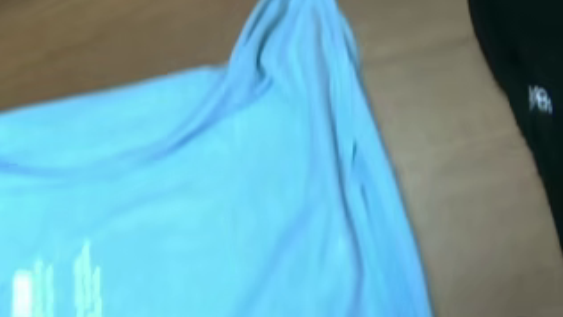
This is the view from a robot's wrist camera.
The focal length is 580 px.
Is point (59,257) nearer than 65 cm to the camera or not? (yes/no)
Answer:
yes
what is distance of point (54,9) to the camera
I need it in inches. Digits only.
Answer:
21
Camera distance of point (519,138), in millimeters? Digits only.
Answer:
441
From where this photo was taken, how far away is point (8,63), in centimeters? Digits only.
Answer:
54
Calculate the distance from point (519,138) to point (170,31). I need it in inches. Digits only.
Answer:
12
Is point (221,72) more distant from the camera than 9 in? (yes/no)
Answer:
yes
